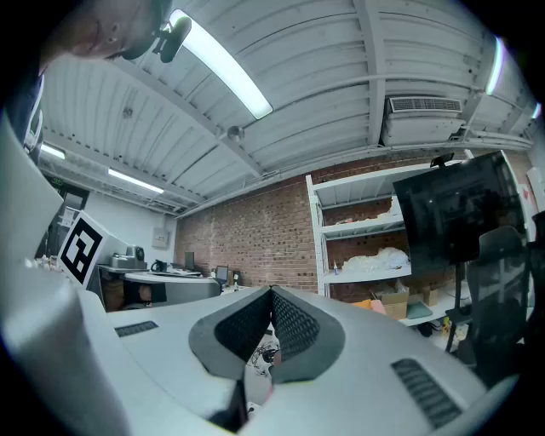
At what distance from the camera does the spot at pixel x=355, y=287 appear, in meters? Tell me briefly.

The camera is separated from the spot at pixel x=355, y=287 by 1.3 m.

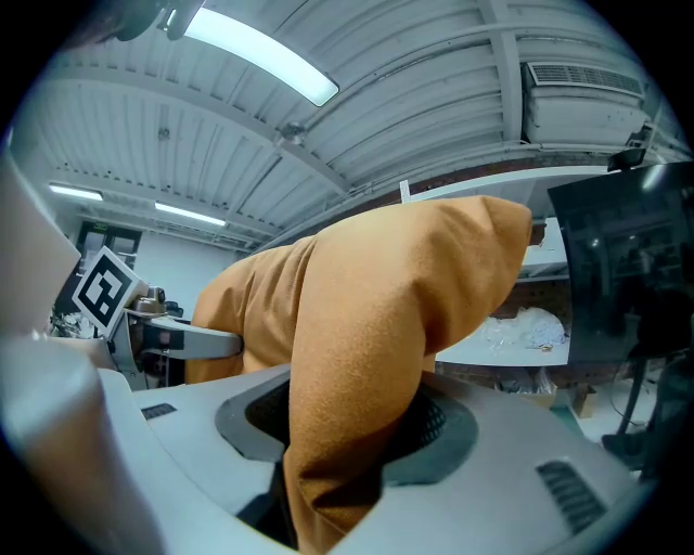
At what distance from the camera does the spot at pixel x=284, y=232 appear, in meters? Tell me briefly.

The camera is separated from the spot at pixel x=284, y=232 by 2.8 m.

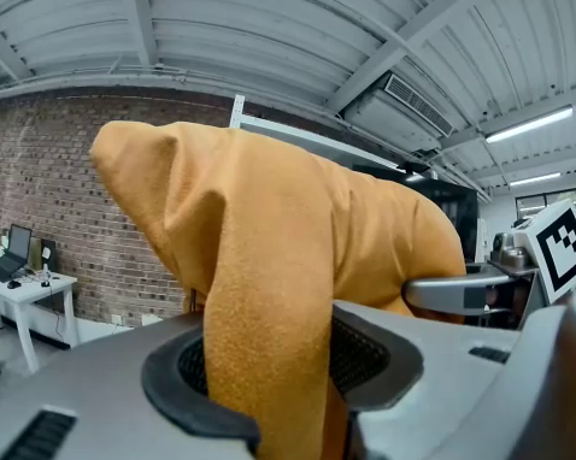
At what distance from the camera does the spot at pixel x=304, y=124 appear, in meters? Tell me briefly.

The camera is separated from the spot at pixel x=304, y=124 by 1.7 m.

